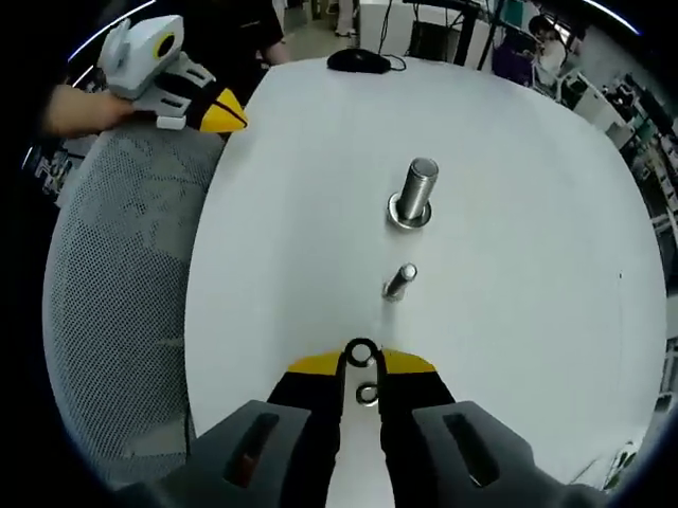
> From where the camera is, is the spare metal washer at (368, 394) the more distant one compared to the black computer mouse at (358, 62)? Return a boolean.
false
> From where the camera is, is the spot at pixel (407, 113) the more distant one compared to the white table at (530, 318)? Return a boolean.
true
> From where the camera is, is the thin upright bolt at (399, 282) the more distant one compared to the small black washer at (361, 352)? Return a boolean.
false
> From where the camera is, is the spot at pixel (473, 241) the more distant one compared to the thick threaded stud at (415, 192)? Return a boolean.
true
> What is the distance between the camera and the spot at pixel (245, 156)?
about 230 mm
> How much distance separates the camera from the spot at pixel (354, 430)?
about 131 mm
